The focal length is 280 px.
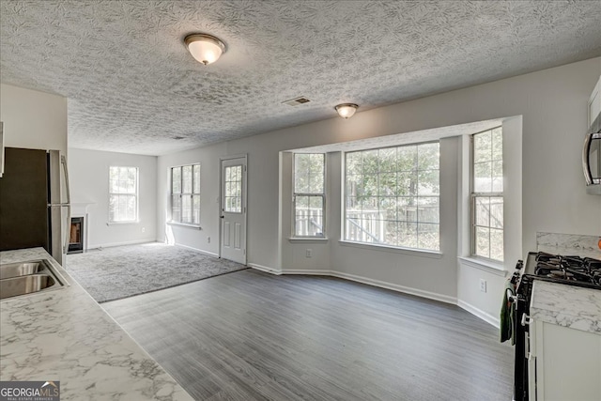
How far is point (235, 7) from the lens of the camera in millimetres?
1708

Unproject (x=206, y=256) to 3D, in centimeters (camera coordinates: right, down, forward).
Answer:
(-206, 123, 616)

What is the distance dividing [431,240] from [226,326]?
280 cm

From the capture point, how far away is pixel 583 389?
116 centimetres

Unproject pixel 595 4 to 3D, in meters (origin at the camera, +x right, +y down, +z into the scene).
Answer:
(1.77, -1.17, 1.69)

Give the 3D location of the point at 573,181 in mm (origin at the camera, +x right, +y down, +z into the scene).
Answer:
(2304, -159, 2387)

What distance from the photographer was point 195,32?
6.50 ft

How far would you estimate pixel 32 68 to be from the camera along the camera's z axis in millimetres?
2533

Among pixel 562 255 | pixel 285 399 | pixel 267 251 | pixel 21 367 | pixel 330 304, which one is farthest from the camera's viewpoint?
pixel 267 251

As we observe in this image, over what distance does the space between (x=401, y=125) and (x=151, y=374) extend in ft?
11.4

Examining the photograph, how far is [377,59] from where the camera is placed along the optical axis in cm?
238

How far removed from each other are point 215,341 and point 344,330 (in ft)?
4.12

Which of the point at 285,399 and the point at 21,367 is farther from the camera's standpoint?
the point at 285,399

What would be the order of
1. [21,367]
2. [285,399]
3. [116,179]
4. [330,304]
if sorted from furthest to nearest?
[116,179]
[330,304]
[285,399]
[21,367]

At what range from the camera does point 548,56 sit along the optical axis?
231 cm

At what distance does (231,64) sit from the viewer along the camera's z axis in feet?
8.15

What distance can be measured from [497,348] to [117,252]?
7322 millimetres

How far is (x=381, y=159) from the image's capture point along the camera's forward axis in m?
4.35

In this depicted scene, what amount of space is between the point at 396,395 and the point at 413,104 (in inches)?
116

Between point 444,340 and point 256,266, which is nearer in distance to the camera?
point 444,340

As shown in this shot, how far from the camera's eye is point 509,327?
1875 mm

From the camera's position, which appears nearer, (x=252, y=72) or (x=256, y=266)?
(x=252, y=72)

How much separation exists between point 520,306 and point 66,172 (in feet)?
13.4
